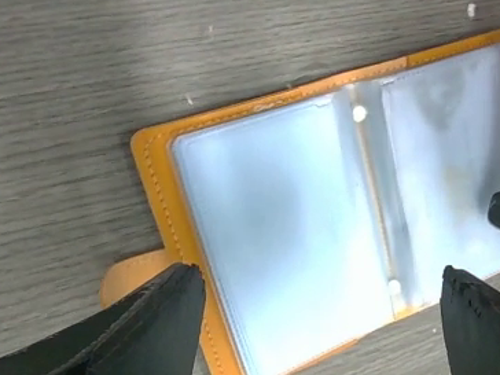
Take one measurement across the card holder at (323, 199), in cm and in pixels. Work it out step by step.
Actual span ≈ 9.7 cm
Edge pixels: (327, 79), (394, 318)
Span in the image = sqrt((394 - 327)^2 + (318 - 79)^2) = 248 px
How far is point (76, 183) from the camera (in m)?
0.17
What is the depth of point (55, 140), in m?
0.16
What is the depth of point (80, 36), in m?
0.16
